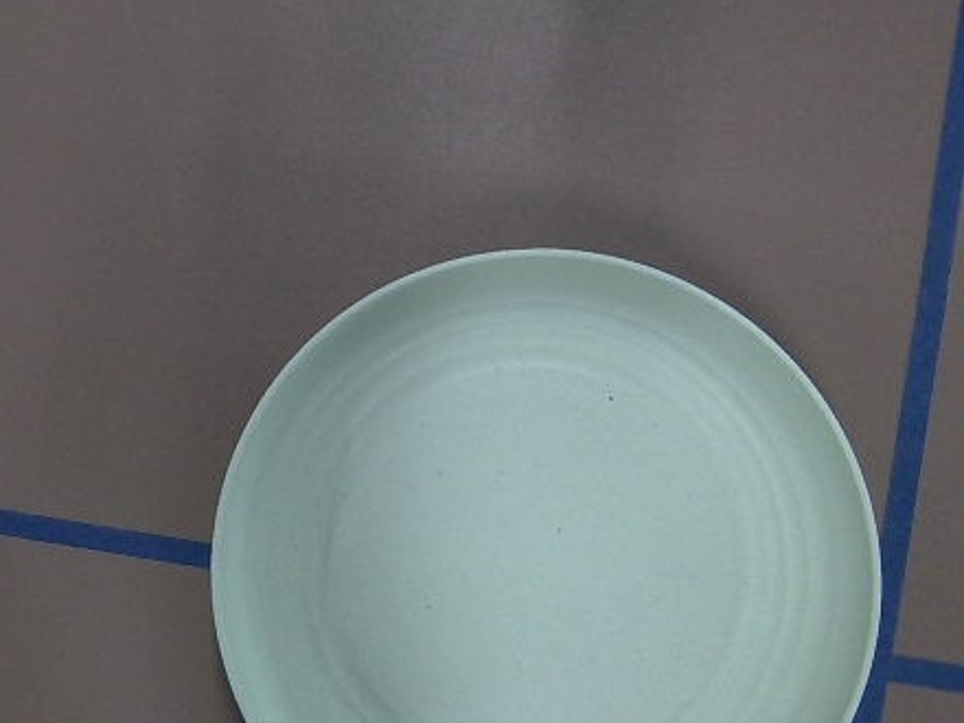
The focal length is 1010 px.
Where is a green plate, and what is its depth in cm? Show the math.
Pixel: (544, 553)
Edge pixels: (213, 579), (877, 579)
Span in the image = 877 - 213 = 664 px
Physical span: about 23.3 cm
Distance = focal length * physical span / span in the image = 1010 * 23.3 / 664 = 35.4 cm
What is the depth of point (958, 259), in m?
0.372
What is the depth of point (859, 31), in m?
0.376
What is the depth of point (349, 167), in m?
0.392
